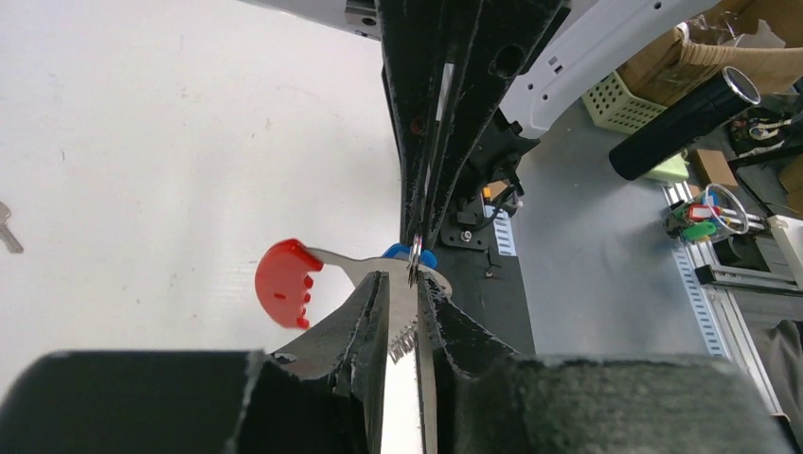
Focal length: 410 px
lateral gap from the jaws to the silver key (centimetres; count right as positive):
-32.2
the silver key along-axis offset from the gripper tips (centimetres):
12.0
